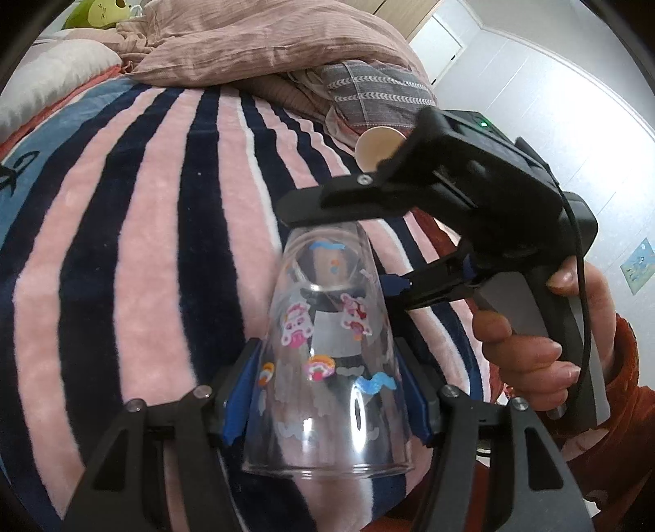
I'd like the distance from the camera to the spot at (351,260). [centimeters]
approx. 11.9 cm
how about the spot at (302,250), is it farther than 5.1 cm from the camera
yes
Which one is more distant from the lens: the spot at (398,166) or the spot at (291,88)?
the spot at (291,88)
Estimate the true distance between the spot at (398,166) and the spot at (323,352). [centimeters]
approx. 6.7 cm
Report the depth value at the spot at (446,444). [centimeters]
approx. 5.2 cm
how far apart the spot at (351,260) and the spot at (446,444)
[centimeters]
approx. 8.9 cm
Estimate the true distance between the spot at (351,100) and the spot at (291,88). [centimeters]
approx. 15.5 cm
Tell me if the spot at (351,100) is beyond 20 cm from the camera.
yes
